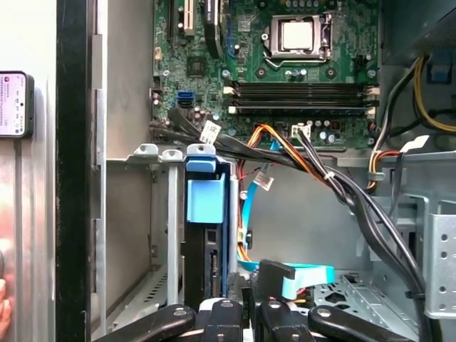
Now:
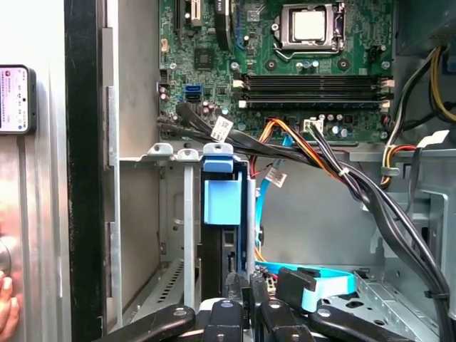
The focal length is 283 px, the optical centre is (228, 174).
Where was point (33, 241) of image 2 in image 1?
[27, 243]
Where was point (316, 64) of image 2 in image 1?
[304, 72]
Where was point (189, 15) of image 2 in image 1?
[182, 25]
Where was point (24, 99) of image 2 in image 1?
[22, 104]
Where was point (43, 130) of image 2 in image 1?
[39, 134]
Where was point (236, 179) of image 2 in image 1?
[219, 179]
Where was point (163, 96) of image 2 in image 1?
[156, 102]
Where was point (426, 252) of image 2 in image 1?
[406, 253]
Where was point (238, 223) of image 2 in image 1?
[220, 221]
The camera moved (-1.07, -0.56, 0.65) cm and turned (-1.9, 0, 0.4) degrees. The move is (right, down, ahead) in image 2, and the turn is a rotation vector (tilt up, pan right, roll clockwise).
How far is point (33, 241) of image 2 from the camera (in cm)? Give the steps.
In image 1: (27, 243)
Lens distortion: small
With the camera's turn undone = (27, 243) rotated by (1.9, 0, -0.4) degrees = (29, 235)
Disparity in y = 235 - 241 = -6 px, too small to triangulate
Estimated depth ~ 33.9 cm
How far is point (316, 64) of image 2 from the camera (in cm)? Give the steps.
In image 1: (304, 72)
Lens distortion: small
With the camera's turn undone = (304, 72) rotated by (1.9, 0, -0.4) degrees = (304, 61)
Disparity in x = 304 - 316 = -12 px
Pixels from centre = 304 - 228 = 76 px
Depth = (focal length * move right - pixels from centre * move ahead) / disparity = (283 * (-1.07) - 76 * 0.65) / (-12) = (-302.81 - 49.4) / (-12) = -352.21 / (-12) = 29.4 cm
